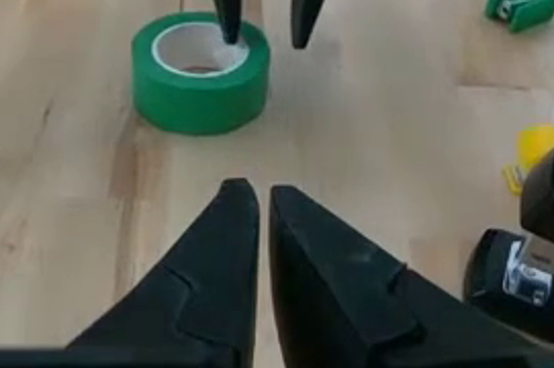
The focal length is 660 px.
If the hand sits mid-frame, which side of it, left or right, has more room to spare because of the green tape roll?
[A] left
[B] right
[B]
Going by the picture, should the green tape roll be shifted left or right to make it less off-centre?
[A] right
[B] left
[A]
